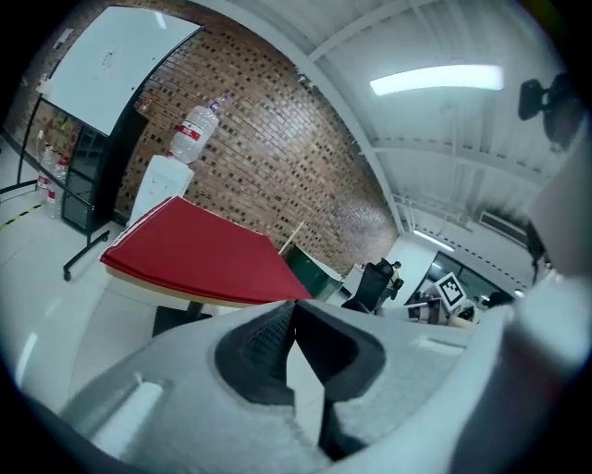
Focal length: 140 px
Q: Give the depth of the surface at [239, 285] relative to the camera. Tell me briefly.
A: It's about 0.35 m away.
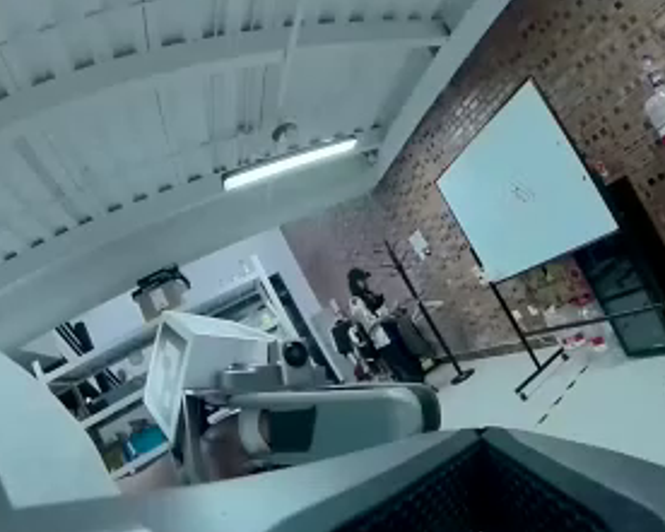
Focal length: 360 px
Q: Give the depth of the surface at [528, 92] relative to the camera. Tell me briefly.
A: It's about 1.51 m away.
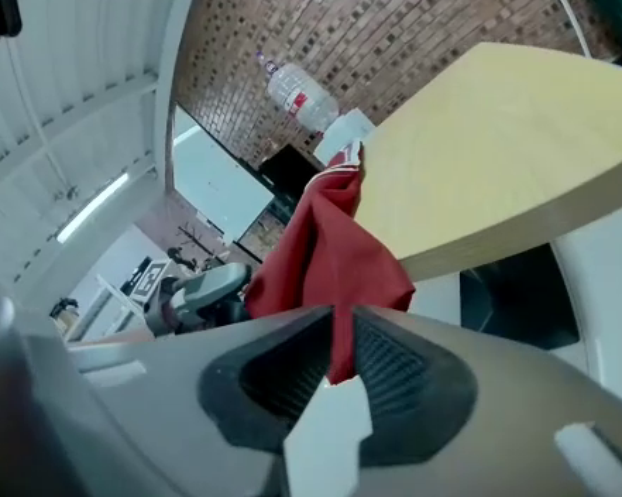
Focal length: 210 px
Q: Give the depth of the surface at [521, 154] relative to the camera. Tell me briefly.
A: It's about 0.09 m away.
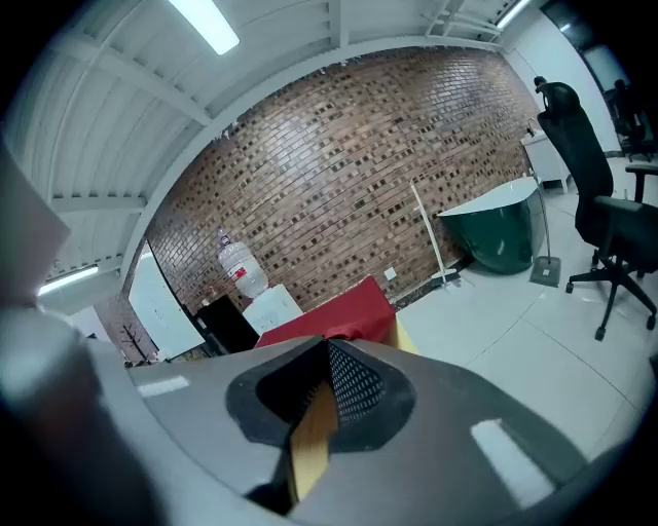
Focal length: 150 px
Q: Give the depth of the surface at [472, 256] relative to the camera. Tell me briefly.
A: It's about 1.15 m away.
